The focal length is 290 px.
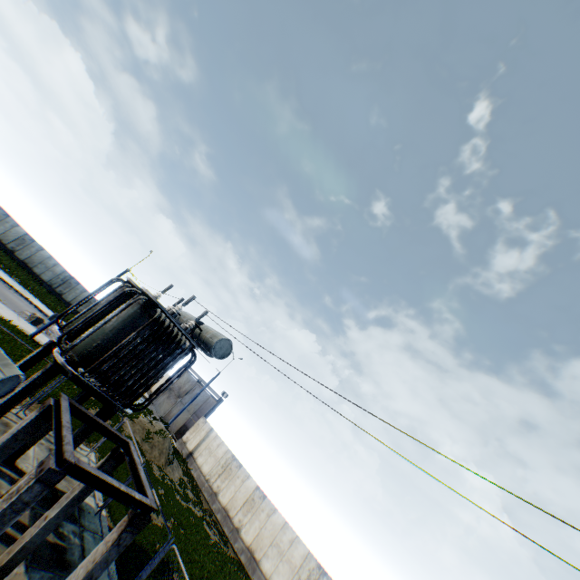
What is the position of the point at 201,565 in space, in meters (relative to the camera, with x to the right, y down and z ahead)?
(-4.44, 13.83, 14.59)

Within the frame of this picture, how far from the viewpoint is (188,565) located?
13.5 metres

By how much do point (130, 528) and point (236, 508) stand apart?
20.6 m

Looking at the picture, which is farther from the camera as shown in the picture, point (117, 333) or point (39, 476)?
point (117, 333)

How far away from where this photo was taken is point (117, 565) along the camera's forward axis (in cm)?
1000

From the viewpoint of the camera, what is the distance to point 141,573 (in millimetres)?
8742

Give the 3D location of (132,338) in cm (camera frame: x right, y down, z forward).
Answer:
(-467, 144, 861)

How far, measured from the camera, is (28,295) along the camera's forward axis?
2861 cm

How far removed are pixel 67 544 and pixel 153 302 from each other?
26.1 feet

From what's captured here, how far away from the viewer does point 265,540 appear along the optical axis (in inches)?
779

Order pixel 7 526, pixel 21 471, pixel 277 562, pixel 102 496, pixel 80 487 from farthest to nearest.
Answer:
pixel 277 562 → pixel 102 496 → pixel 21 471 → pixel 80 487 → pixel 7 526

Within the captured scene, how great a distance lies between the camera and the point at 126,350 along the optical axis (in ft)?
26.4

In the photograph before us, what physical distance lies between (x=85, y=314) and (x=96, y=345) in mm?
2659

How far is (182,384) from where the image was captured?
1465 inches

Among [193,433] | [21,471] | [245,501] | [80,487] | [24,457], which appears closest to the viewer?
[80,487]

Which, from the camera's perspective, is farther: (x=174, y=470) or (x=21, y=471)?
(x=174, y=470)

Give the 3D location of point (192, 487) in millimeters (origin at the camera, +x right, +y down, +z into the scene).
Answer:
(-7889, 15962, 23484)

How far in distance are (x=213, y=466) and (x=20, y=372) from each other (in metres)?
25.3

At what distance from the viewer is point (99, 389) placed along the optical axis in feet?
27.2

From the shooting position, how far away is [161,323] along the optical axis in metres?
9.06

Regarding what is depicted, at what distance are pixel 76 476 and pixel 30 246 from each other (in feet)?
148

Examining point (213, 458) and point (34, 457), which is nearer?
point (34, 457)

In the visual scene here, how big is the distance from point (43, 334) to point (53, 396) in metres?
11.0
